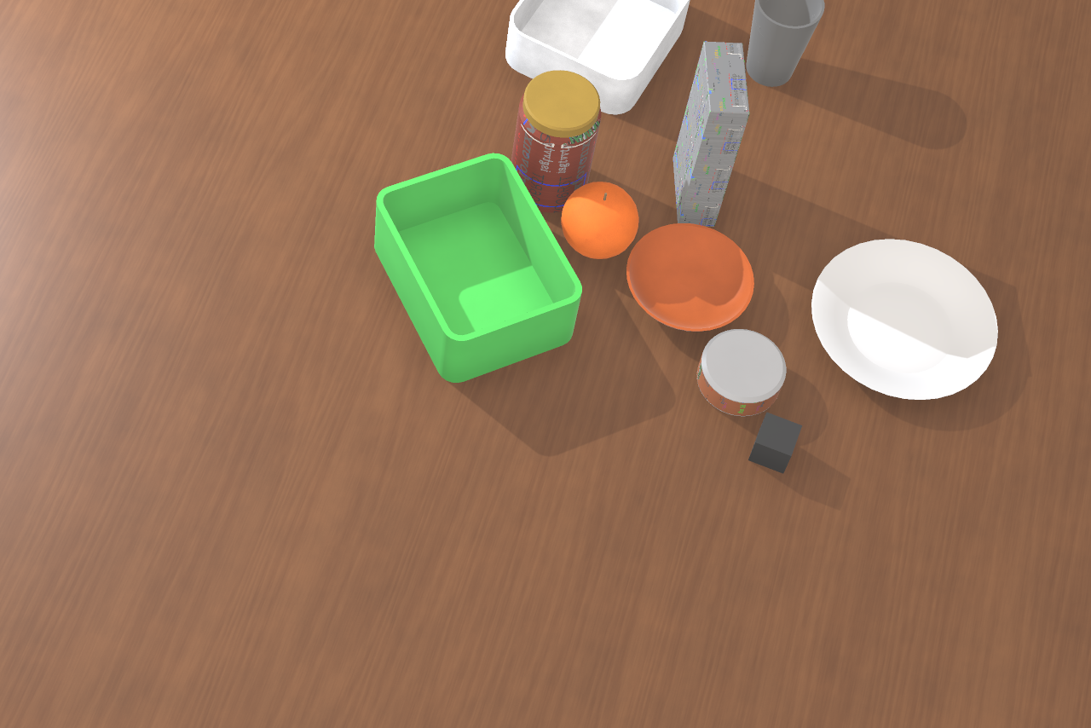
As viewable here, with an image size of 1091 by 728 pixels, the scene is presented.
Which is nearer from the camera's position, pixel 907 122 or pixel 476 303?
pixel 476 303

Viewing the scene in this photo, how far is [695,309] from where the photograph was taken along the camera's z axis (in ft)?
6.39

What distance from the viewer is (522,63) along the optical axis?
2072 mm

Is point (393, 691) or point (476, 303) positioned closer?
point (393, 691)

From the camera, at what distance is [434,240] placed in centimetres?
195.8

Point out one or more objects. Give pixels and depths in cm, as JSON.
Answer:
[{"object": "cup", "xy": [780, 37], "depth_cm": 203.1}, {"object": "block", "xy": [775, 442], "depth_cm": 183.8}]

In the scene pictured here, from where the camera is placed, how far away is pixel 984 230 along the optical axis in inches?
80.37

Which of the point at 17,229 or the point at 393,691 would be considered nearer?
the point at 393,691

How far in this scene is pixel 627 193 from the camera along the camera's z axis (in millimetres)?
2018

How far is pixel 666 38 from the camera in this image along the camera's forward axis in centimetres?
207.5

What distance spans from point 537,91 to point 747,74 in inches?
12.88

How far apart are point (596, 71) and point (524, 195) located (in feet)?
0.65

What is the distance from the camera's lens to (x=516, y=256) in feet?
6.43

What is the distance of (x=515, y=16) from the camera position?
6.762 feet

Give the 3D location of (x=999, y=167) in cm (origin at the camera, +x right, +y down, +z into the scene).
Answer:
(49.6, -21.5, 208.8)

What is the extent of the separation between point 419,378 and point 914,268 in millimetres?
533

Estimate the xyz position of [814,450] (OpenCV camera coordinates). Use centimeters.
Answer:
(26.5, 8.5, 188.0)

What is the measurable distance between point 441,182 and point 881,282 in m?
0.47
